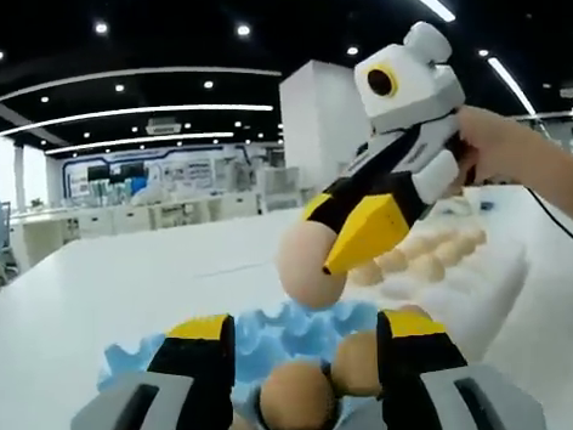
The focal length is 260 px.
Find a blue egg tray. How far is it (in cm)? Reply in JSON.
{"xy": [296, 333], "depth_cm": 19.5}
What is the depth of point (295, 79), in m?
3.868
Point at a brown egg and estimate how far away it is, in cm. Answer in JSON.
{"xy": [307, 242], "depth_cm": 14.0}
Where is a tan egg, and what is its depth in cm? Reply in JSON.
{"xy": [426, 267], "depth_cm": 25.6}
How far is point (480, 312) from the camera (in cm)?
17.3
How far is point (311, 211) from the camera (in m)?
0.178
